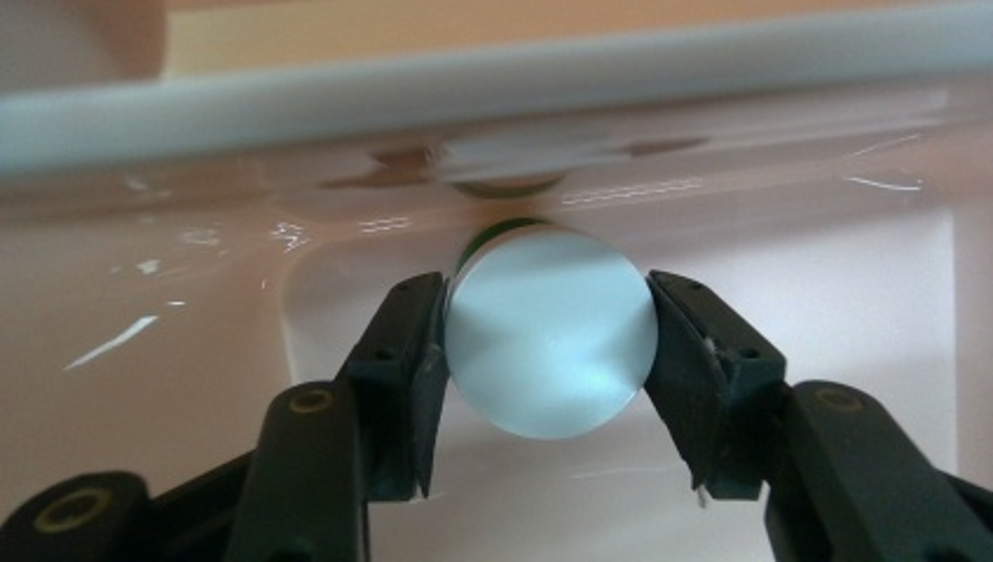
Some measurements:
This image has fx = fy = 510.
Input: Does the pale round disc measure less than 8.3 centimeters from side to side? Return JSON.
Output: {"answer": true}
Input: Estimate how far from the lens the pale round disc is. Use cm. A rough figure will do. Return JSON.
Output: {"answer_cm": 9}
